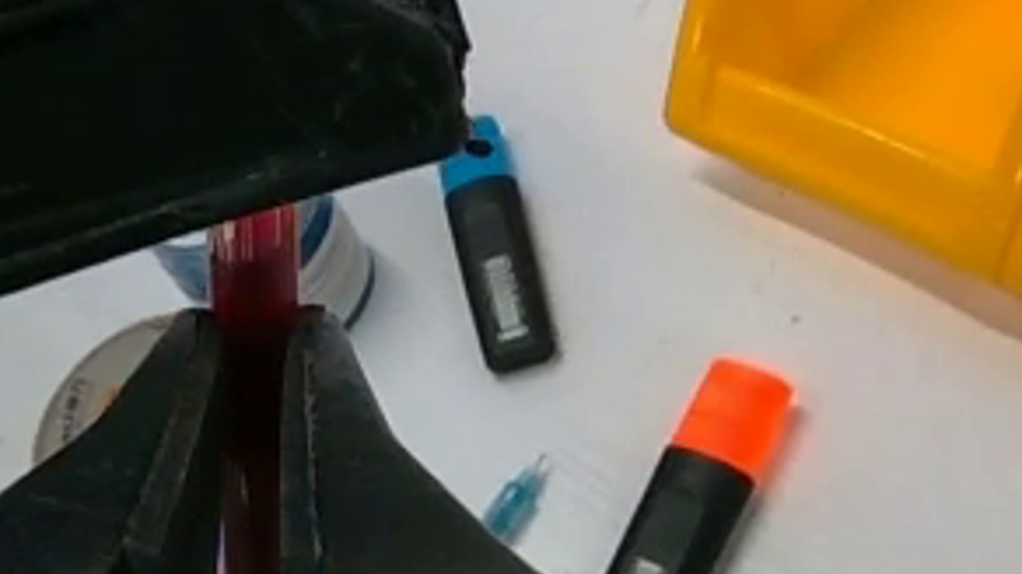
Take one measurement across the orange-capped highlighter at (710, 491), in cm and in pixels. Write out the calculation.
True size ≈ 2.5 cm
Endpoints: (660, 467), (745, 509)
Size in the image = sqrt((745 - 660)^2 + (509 - 467)^2) = 95 px
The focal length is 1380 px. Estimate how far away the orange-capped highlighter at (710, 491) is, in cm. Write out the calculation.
Depth = focal length * true size / size in the image = 1380 * 2.5 / 95 = 36.3 cm
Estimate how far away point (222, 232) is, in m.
0.138
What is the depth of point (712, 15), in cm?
43.6
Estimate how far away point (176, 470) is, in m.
0.099
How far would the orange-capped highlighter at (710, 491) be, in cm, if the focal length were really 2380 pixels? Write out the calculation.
Depth = focal length * true size / size in the image = 2380 * 2.5 / 95 = 62.6 cm
